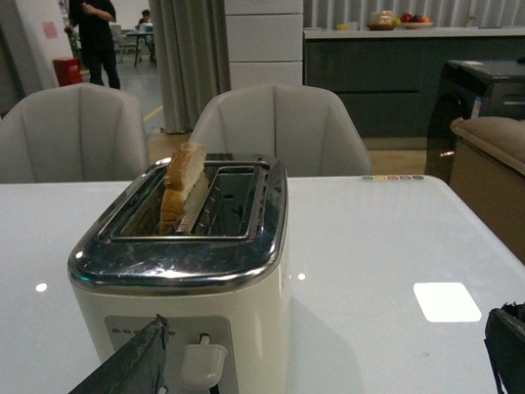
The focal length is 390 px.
how far left-right is the bread located at (183, 176) relative to the hand
(Unit: centimetres) Round it.
Answer: left: 9cm
Does this frame include the toaster?
Answer: yes
